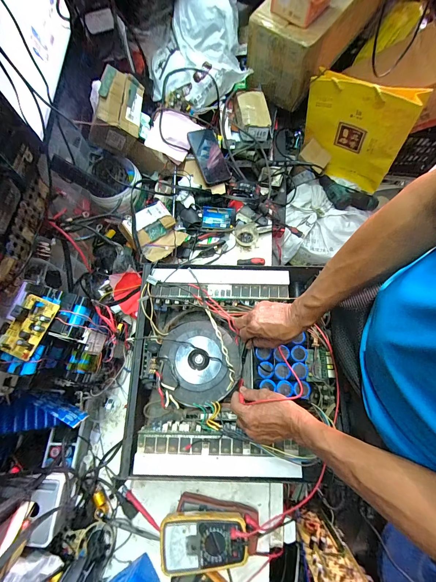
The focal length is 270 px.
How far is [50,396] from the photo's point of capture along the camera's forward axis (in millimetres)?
556

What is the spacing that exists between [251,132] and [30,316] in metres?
0.696

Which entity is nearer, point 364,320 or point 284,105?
point 364,320

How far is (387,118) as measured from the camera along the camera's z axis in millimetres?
713

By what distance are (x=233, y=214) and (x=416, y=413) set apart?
593 millimetres

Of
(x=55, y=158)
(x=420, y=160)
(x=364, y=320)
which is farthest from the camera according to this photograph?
(x=420, y=160)

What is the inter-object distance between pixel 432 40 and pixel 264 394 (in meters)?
1.217

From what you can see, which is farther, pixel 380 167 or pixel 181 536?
pixel 380 167

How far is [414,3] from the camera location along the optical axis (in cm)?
88.9

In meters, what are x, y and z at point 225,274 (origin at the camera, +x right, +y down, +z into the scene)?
(0.017, -0.038, 0.620)

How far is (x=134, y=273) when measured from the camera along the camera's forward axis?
69.7 centimetres

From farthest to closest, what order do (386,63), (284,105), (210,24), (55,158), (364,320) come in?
(386,63) > (284,105) > (210,24) > (55,158) > (364,320)

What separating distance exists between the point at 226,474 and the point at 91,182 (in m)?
0.708

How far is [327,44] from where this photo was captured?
0.783m

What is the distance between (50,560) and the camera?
508 millimetres

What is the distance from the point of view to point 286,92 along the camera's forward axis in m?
0.771

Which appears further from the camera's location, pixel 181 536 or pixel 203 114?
pixel 203 114

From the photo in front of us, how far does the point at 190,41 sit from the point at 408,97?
57.2 centimetres

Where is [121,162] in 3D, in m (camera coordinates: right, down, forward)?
(-0.263, -0.351, 0.736)

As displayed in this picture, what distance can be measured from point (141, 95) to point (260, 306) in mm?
582

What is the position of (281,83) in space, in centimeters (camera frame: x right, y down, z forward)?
(18.0, -58.4, 75.6)

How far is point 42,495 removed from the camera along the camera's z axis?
516mm

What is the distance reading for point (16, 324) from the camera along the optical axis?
427 mm
